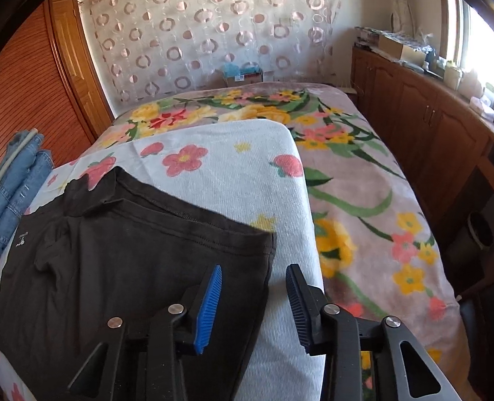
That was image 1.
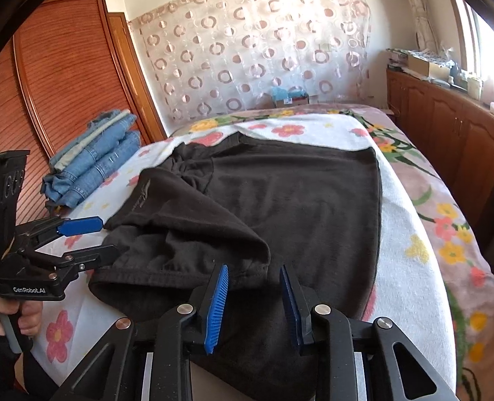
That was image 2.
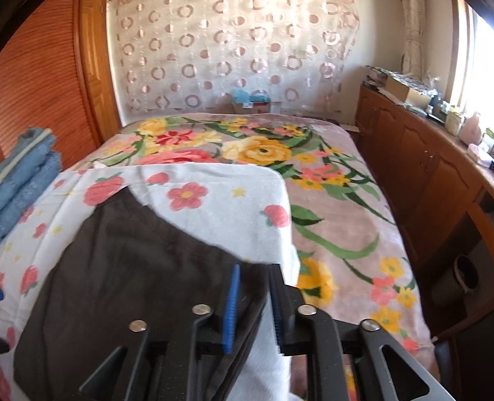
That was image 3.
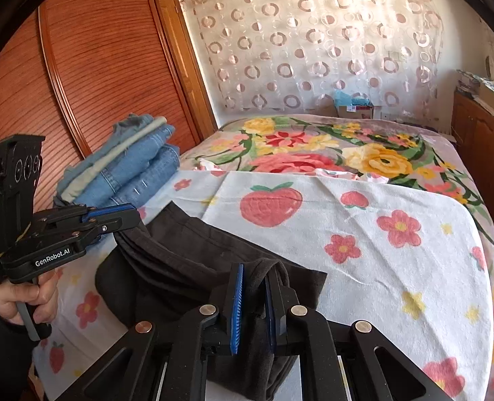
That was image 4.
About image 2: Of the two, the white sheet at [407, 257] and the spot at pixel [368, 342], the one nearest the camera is the spot at pixel [368, 342].
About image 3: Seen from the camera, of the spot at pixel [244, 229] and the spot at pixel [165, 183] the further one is the spot at pixel [165, 183].
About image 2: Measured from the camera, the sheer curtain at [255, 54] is 1689 millimeters away.
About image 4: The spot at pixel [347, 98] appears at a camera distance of 1521 millimeters.
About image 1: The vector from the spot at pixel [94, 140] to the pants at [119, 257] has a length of 1428 millimeters.
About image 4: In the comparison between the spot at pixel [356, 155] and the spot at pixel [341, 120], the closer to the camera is the spot at pixel [356, 155].
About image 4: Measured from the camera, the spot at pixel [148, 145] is 336 millimeters away.
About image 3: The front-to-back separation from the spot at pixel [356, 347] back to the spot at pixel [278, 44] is 1424 millimeters.
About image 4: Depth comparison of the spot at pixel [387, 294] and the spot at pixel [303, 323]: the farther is the spot at pixel [387, 294].
